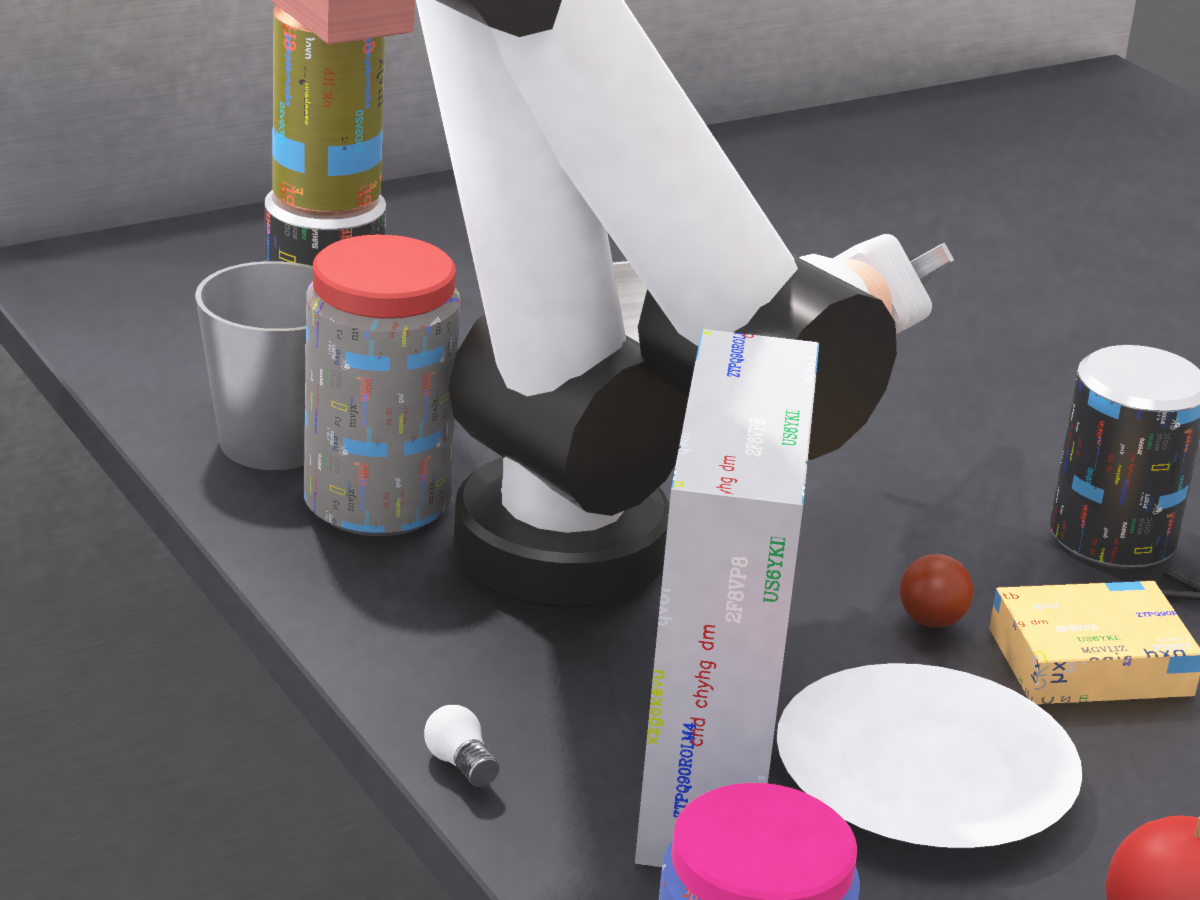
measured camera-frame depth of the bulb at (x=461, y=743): 121 cm
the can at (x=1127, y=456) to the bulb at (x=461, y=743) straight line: 43 cm
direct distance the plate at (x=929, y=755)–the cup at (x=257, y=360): 44 cm
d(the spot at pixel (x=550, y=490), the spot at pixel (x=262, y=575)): 16 cm
